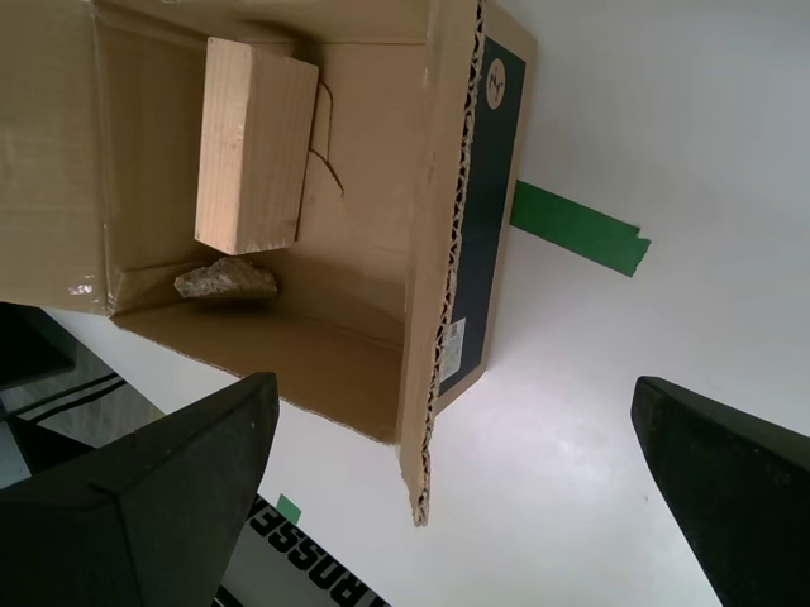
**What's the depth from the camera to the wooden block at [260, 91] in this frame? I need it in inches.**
Roughly 11.2 in from the viewpoint.

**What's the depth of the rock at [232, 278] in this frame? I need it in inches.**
Roughly 13.6 in from the viewpoint.

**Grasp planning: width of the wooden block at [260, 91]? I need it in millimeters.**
The wooden block at [260, 91]: about 66 mm.

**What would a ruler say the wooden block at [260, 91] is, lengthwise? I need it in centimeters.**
11.9 cm, roughly.

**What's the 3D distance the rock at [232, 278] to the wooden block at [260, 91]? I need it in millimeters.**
approx 127 mm

